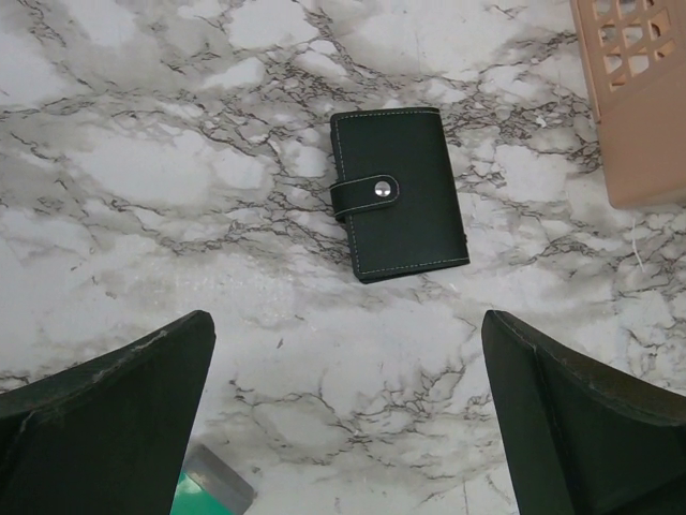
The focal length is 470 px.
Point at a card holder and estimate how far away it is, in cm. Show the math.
Position in the image: (394, 188)
Edge pixels: (378, 111), (409, 273)
Size in pixels = sqrt((409 - 378)**2 + (273 - 111)**2) = 165 px
Actual size ~ 10.5 cm
Depth = focal length * actual size / size in pixels = 470 * 10.5 / 165 = 29.9 cm
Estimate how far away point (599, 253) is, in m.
0.334
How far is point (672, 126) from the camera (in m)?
0.280
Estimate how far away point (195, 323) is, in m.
0.133
